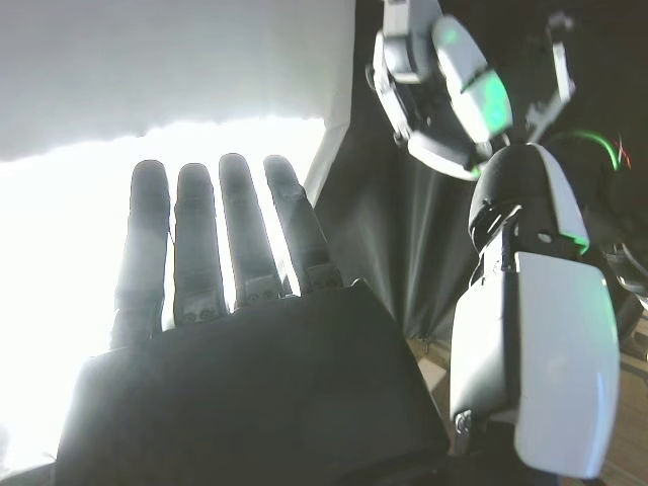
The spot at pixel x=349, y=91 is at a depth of 561 mm.
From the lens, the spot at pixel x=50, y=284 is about 381 mm away.
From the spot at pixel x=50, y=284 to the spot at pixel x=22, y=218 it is 96 mm.
